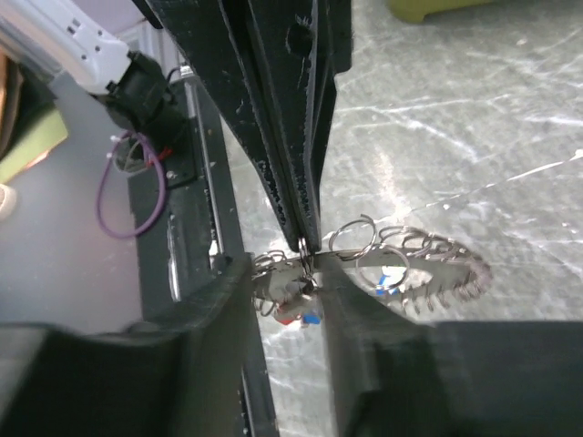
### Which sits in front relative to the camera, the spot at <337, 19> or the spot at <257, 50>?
spot at <257, 50>

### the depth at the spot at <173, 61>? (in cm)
63.3

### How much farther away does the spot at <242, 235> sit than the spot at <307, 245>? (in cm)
33.3

